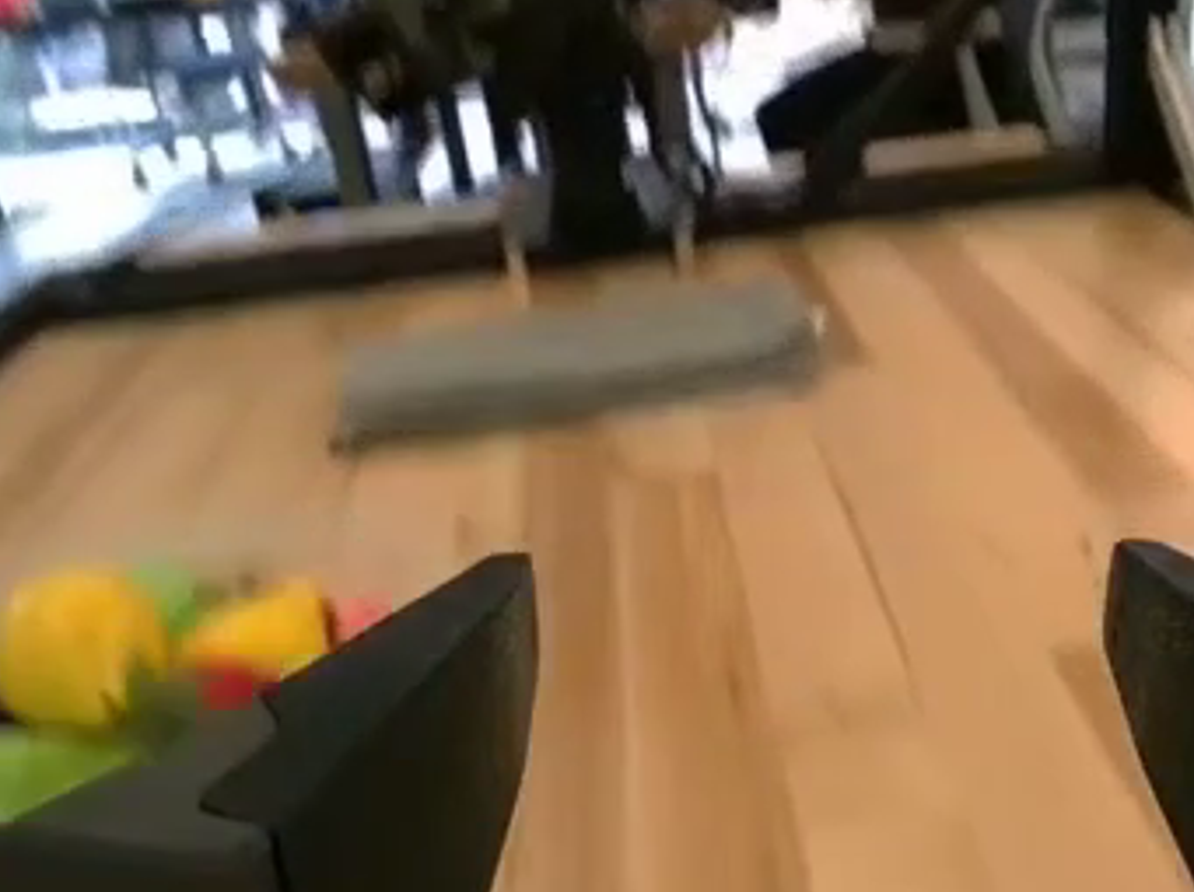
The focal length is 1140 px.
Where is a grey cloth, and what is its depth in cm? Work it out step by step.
Position in the image: (565, 365)
Edges: (341, 402), (814, 321)
Size in the image = √((814 - 341)² + (402 - 321)²) = 480 px
Actual size ≈ 23.1 cm
Distance = focal length · actual size / size in the image = 1140 · 23.1 / 480 = 54.9 cm
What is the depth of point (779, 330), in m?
0.57
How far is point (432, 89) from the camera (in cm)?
55.9
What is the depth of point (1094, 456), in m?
0.46
